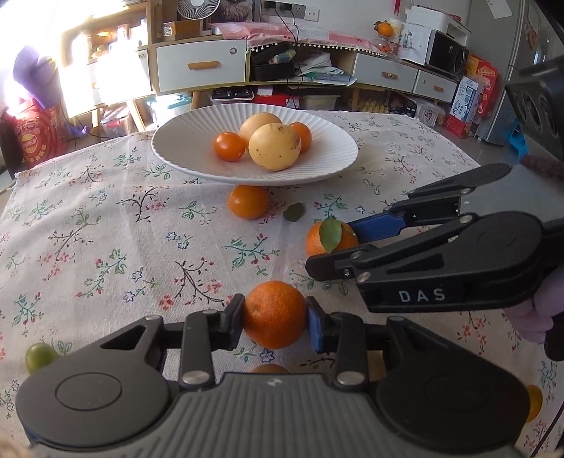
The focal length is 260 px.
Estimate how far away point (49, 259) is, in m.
0.171
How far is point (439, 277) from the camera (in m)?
0.082
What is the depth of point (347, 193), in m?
0.255
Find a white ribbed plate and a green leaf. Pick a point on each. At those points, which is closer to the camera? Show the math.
White ribbed plate: at (183, 142), depth ≈ 25.5 cm
Green leaf: at (330, 229), depth ≈ 16.8 cm
Comparison: 16.8 < 25.5
Closer to the camera: green leaf
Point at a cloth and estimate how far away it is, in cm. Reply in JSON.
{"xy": [110, 237], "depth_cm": 19.8}
